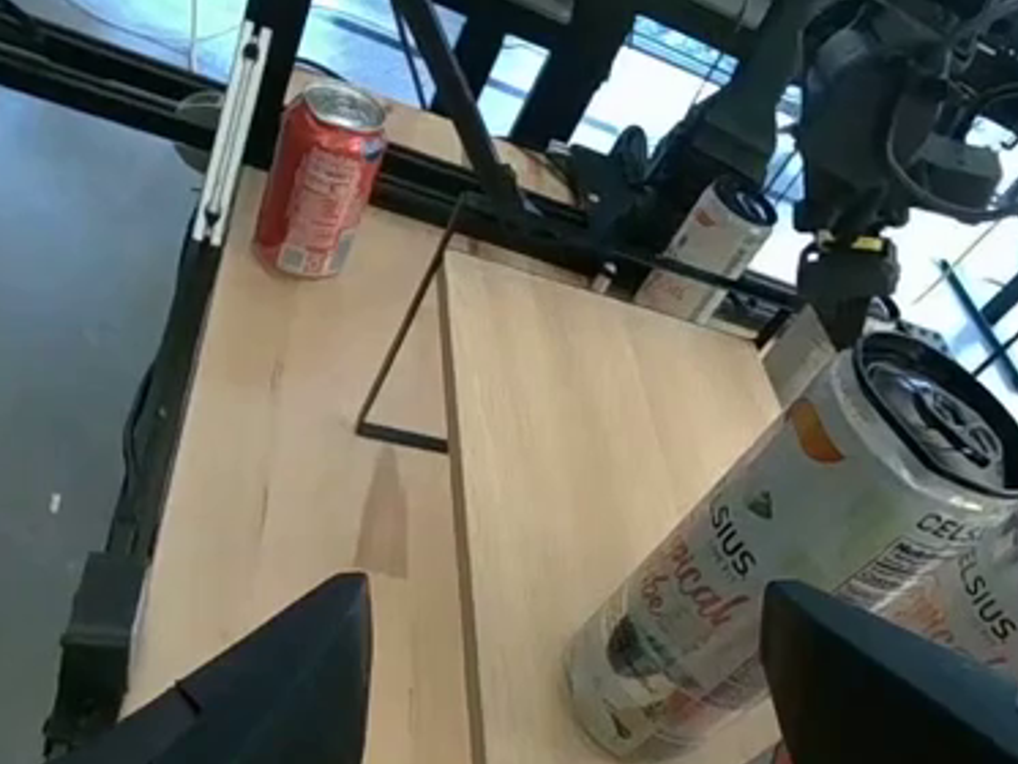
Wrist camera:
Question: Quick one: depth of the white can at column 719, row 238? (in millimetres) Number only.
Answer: 650

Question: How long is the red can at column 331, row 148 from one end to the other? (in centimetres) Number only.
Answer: 12.7

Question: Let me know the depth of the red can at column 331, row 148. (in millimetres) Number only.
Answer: 545

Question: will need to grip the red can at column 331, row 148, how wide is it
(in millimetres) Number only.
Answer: 62

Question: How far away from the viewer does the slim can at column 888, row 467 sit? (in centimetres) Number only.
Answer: 20.2

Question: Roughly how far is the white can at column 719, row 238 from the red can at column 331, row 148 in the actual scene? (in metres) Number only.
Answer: 0.286

